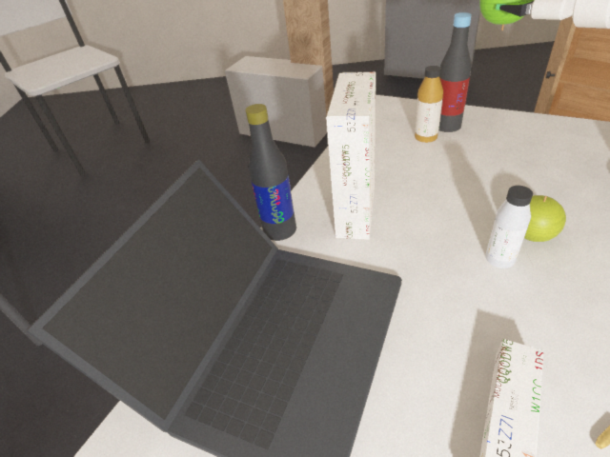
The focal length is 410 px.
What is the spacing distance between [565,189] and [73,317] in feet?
2.566

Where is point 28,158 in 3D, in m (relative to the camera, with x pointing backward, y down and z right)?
(-2.324, -0.394, -1.556)

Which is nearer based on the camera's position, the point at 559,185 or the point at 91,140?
the point at 559,185

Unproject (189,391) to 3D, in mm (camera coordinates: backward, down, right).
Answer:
(-511, 202, -143)

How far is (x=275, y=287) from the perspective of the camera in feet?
2.037

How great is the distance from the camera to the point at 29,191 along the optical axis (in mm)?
2066

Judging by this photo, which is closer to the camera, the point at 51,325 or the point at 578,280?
the point at 51,325

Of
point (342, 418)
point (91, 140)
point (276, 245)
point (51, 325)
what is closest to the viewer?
point (51, 325)

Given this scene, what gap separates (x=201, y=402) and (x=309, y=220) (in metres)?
0.358

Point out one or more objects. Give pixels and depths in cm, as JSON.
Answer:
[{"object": "bottle", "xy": [509, 228], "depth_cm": 56.6}, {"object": "laptop", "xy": [226, 329], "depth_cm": 57.2}]

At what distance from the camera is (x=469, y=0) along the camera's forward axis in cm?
215.9

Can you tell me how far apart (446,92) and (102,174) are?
5.995ft

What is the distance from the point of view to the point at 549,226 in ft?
1.982

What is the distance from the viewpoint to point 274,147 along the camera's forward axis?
2.015 ft

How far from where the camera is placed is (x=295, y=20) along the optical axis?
1.857 meters

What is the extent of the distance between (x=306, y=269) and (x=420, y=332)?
0.191 m

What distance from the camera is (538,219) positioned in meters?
0.607

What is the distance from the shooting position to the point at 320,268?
0.641 metres
